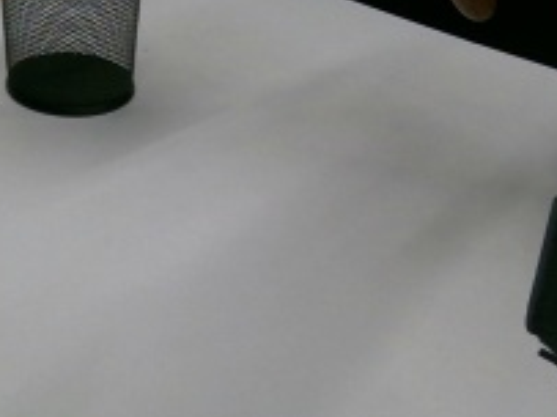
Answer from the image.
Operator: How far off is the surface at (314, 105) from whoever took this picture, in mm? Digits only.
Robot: 441
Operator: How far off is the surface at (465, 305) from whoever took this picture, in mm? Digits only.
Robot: 292
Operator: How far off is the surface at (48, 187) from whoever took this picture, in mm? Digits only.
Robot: 297
